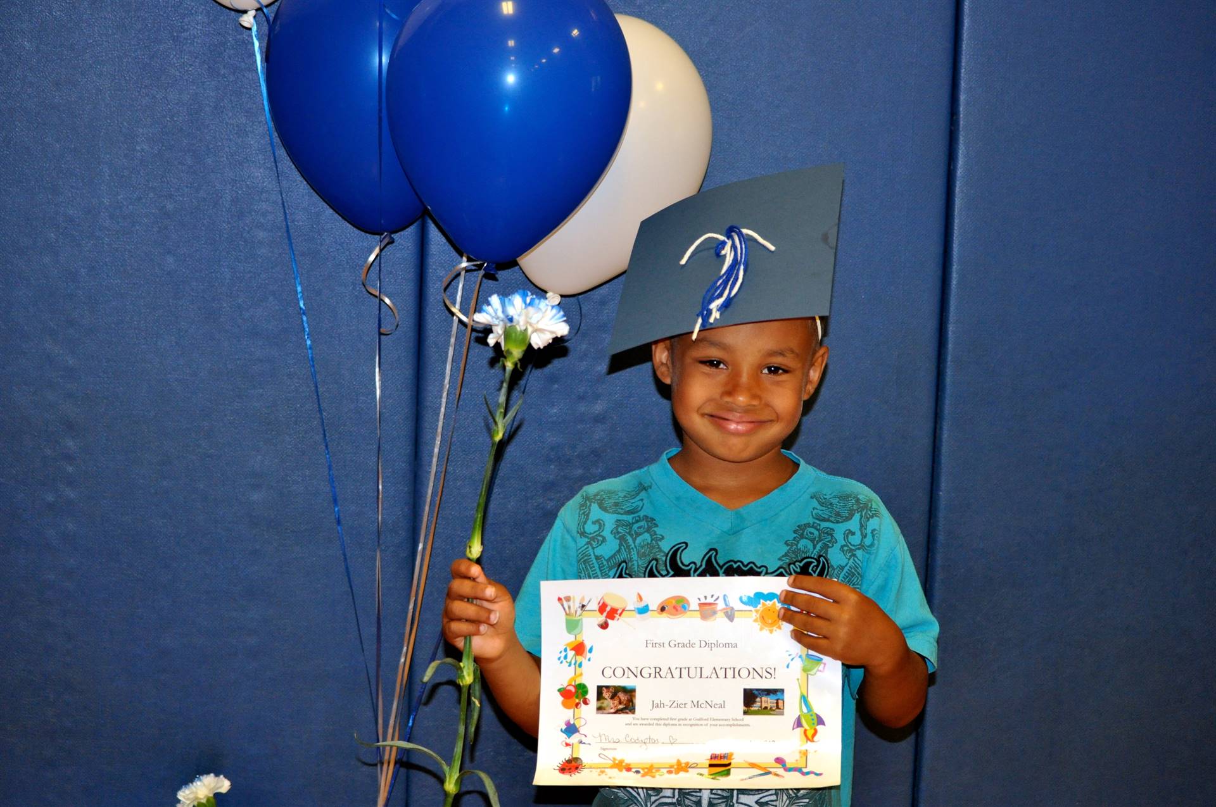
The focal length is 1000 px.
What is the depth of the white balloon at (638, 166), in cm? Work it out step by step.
Edge pixels: (667, 35), (563, 295)
Real span ≈ 39.0 cm
Span in the image = √((667 - 563)² + (295 - 35)²) = 280 px
Distance = focal length · real span / span in the image = 1000 · 39.0 / 280 = 139.3 cm
